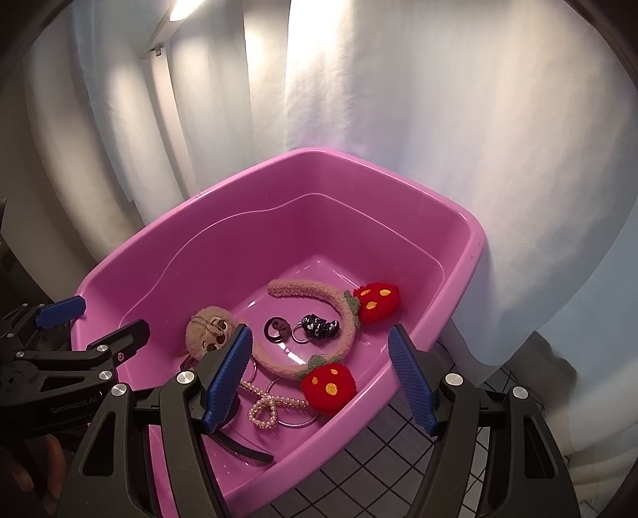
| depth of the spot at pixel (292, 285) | 0.360 meters |
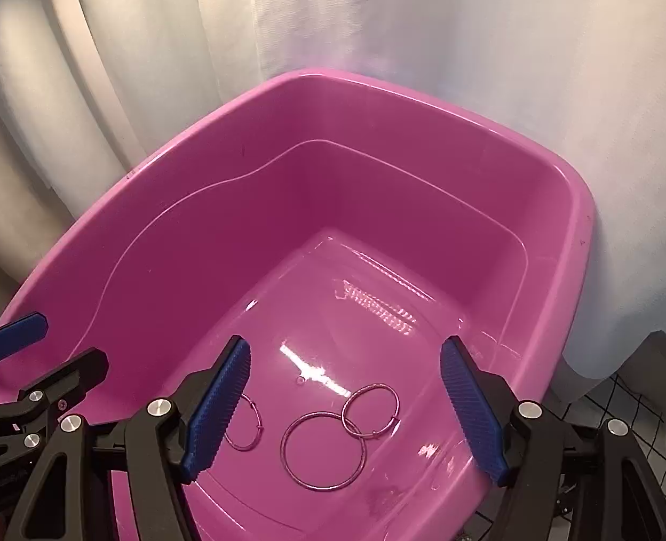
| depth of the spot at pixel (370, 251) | 0.347 meters |
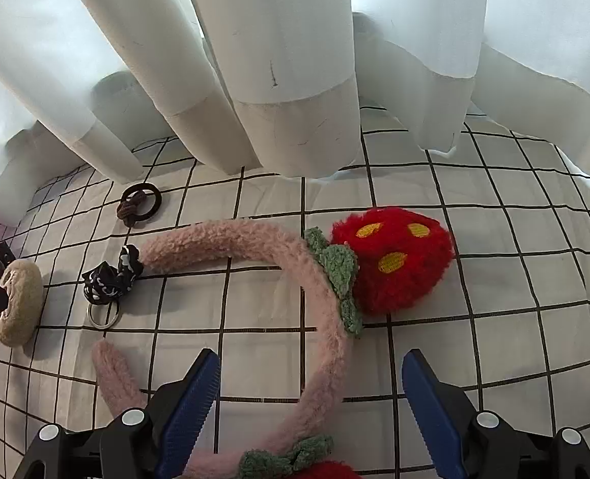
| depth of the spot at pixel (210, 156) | 0.228 meters |
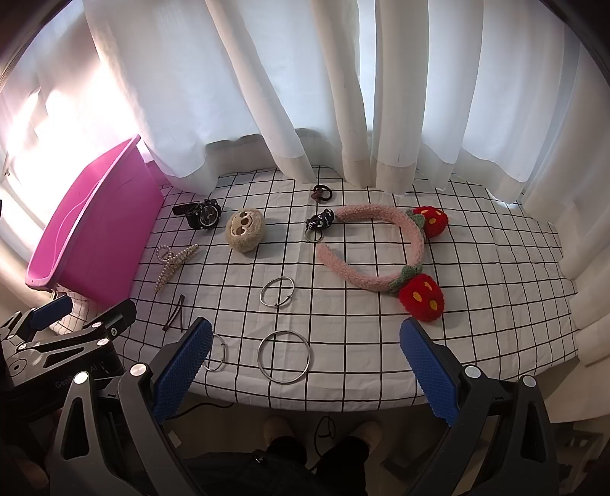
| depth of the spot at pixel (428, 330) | 0.280 meters |
